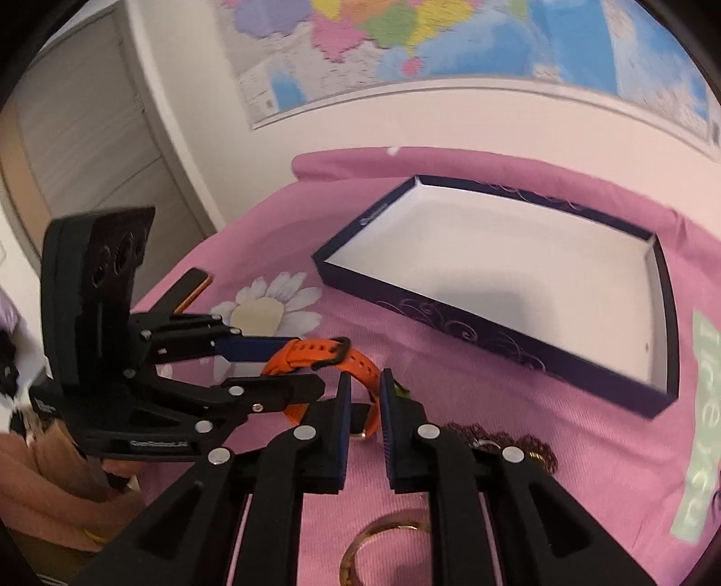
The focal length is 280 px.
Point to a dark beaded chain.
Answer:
(505, 442)

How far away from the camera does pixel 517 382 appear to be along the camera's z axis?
0.146 m

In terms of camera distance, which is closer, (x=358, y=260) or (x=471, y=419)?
(x=471, y=419)

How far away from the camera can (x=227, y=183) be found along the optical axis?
0.935 meters

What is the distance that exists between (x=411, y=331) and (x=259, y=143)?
714 millimetres

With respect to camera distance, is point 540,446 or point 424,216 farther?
point 424,216

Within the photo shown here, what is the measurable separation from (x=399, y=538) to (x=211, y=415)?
10.9cm

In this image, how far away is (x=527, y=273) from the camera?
0.197m

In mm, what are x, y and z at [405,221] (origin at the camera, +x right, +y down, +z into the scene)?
(48, -100, 290)

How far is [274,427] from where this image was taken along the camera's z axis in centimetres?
16.6

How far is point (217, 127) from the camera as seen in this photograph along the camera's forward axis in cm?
68.7

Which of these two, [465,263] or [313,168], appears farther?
[313,168]

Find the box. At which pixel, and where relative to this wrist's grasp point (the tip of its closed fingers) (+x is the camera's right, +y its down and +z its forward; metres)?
(495,342), offset (0.080, -0.018, 0.024)

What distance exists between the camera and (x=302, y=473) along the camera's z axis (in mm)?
66

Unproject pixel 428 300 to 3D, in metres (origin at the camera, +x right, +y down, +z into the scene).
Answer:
(0.041, -0.007, 0.169)

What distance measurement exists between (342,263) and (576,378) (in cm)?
21.3

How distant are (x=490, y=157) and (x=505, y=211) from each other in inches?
4.01

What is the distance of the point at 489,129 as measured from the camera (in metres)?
0.276

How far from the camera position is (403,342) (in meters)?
0.189
